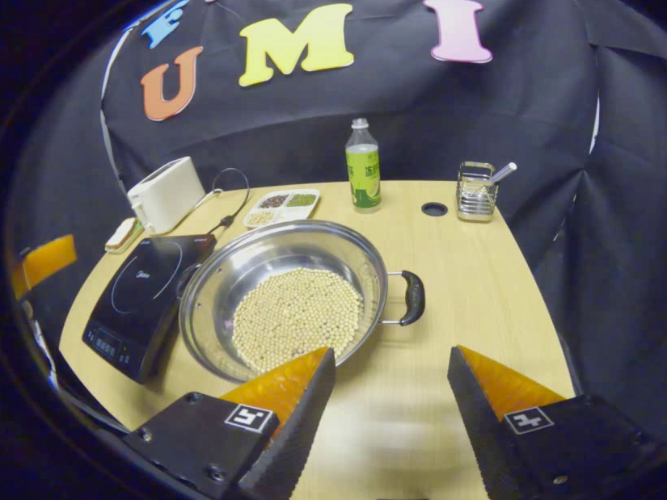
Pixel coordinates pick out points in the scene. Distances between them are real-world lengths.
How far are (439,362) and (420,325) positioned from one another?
2.41 inches

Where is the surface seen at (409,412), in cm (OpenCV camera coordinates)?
(6.7, 19.1, 20.9)

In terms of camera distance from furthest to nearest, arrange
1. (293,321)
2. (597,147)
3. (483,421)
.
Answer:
(597,147), (293,321), (483,421)

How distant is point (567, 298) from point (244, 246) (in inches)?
39.08

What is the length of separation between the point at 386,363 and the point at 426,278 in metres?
0.159

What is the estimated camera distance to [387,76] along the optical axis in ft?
1.775

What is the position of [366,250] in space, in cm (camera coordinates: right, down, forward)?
(4.2, 0.0, 32.5)

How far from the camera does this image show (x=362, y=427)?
20.5 cm

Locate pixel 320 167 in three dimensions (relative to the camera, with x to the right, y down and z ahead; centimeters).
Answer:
(-4.9, -28.7, 76.8)

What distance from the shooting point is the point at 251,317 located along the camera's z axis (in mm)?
343

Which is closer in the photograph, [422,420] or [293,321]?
[422,420]

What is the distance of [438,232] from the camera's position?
0.439 metres

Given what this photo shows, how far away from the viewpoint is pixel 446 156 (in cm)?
65.7

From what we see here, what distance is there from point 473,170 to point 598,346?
74.2cm

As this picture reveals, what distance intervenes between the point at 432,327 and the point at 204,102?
0.928 m

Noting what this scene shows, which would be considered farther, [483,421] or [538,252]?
[538,252]

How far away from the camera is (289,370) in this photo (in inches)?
4.65

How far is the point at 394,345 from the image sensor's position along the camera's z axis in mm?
281

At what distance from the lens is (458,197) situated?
0.454 metres

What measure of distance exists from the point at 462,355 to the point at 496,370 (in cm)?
2.3

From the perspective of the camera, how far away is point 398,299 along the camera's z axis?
0.337m

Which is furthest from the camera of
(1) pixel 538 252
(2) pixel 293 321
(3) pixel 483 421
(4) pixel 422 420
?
(1) pixel 538 252

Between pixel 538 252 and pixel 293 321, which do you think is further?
pixel 538 252
